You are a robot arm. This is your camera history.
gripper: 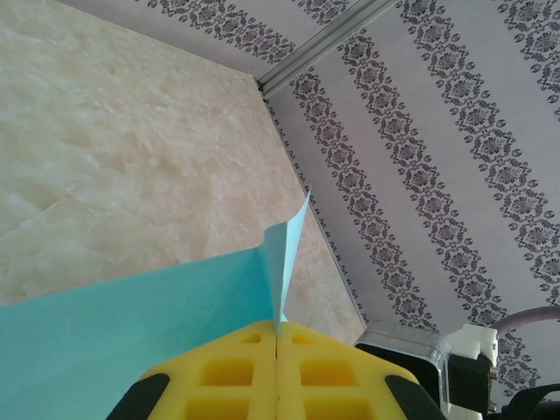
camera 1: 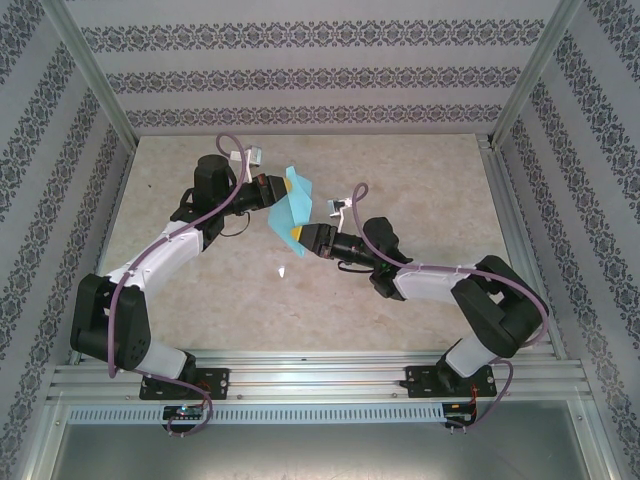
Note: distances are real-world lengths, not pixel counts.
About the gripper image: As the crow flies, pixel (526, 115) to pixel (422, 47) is 22.4 cm.
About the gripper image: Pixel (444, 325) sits 70.4 cm from the camera.
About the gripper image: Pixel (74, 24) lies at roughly 41.3 cm from the camera.
